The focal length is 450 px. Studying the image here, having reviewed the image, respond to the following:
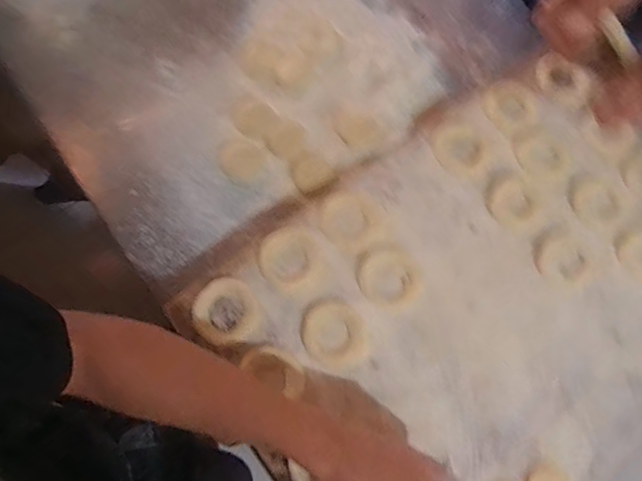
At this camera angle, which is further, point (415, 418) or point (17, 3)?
point (17, 3)

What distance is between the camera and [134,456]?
452mm

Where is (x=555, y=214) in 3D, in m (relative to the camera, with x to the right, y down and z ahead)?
(0.270, -0.030, 0.518)

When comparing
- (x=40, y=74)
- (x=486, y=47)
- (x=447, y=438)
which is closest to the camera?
(x=447, y=438)

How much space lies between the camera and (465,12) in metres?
0.623

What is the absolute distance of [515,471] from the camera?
45.3 cm

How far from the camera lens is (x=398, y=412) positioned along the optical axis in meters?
0.456

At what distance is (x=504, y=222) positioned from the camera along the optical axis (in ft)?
1.669

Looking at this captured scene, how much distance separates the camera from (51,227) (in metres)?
1.430

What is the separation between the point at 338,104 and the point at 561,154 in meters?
0.273

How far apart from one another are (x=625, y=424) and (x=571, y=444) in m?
0.065

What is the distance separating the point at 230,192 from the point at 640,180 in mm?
488

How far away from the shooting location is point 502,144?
0.535m

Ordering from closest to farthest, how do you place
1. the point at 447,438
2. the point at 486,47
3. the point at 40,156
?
1. the point at 447,438
2. the point at 486,47
3. the point at 40,156

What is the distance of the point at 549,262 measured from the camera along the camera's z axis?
0.502 meters

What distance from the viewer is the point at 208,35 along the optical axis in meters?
0.584

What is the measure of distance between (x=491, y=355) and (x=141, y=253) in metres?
0.403

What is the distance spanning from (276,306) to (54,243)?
1274 mm

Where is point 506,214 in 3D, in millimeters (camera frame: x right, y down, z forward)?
(211, -30, 512)

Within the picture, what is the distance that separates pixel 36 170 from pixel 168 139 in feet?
2.633

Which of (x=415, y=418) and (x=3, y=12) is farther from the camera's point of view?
(x=3, y=12)

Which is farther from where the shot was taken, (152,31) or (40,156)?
(40,156)

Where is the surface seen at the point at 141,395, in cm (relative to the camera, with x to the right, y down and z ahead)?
(-14.3, 12.3, 35.7)
